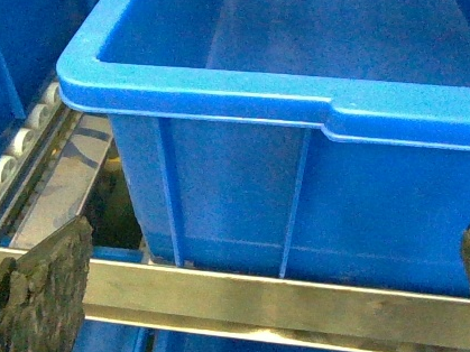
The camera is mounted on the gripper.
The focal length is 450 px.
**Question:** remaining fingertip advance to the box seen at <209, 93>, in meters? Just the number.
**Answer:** 0.072

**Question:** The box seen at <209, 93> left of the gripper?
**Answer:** yep

